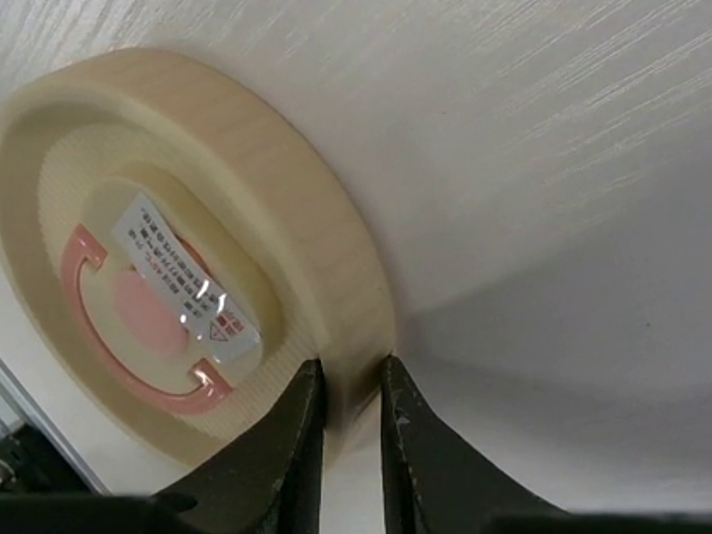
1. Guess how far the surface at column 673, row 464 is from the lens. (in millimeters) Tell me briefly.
The camera is separated from the surface at column 673, row 464 by 124 millimeters.
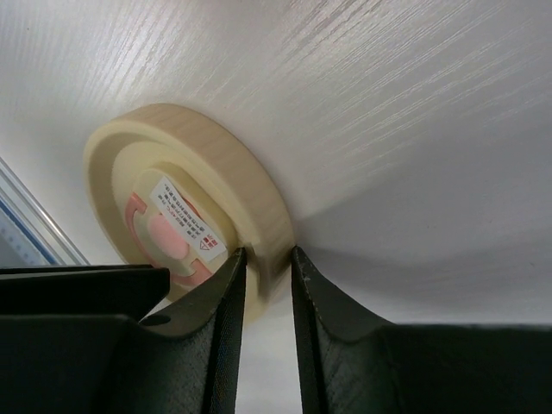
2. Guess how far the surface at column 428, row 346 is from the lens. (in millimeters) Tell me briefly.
The camera is separated from the surface at column 428, row 346 by 33 millimeters.
